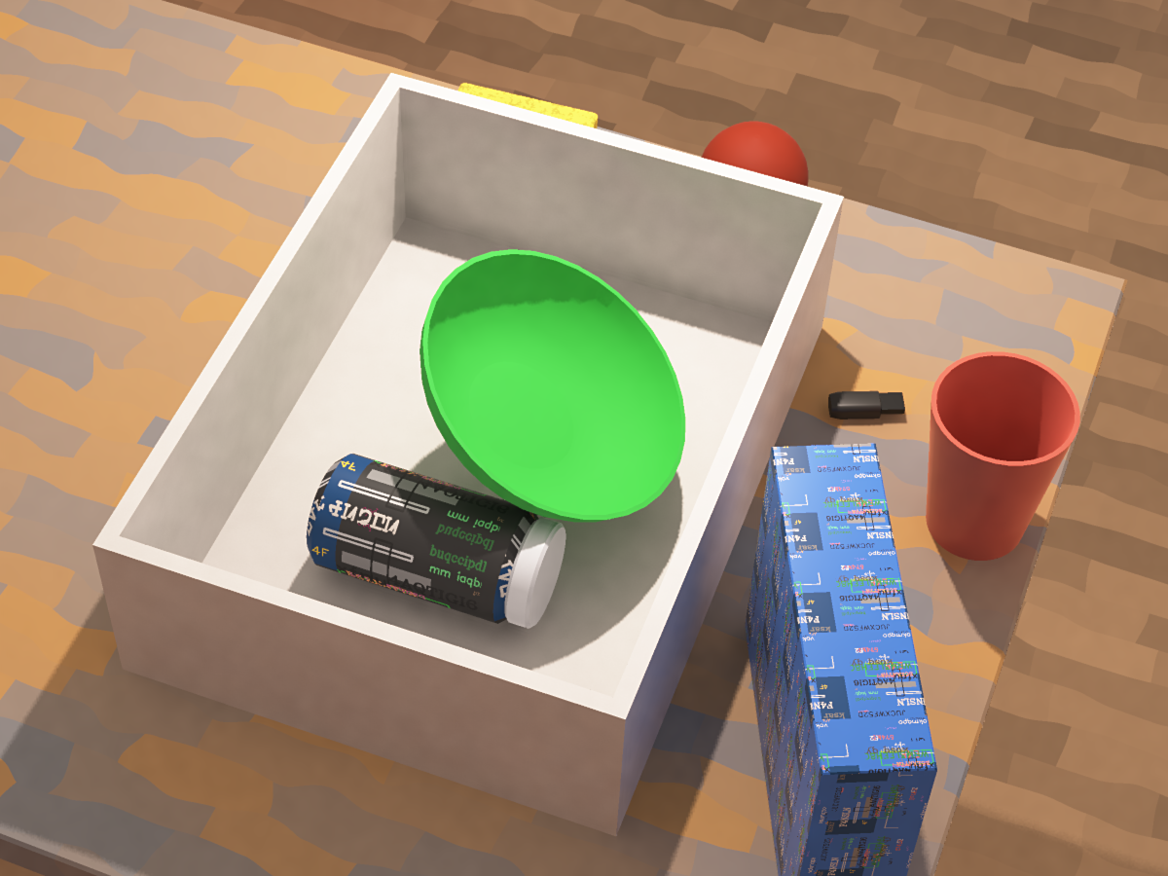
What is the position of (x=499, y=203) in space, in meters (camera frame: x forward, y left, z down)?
(1.470, 0.055, -0.153)

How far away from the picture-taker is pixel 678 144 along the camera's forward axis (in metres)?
2.667

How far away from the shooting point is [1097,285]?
1.495 metres

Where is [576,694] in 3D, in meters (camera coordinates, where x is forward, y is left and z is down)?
(1.140, 0.004, 0.130)

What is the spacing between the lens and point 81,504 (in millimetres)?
1357

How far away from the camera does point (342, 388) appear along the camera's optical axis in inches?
55.75

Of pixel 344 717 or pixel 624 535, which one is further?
pixel 624 535

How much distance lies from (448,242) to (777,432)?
0.267 meters

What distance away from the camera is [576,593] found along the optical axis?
1.322 m

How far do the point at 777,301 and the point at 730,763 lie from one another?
333mm

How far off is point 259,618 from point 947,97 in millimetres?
1740

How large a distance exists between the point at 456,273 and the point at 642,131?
1.411m

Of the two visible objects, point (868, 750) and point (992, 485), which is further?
point (992, 485)

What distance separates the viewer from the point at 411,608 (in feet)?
4.304

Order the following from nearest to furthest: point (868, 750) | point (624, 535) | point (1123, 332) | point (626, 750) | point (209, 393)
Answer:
point (868, 750), point (626, 750), point (209, 393), point (624, 535), point (1123, 332)

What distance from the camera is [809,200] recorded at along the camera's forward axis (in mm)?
1369

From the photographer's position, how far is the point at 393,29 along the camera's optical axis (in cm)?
278.2
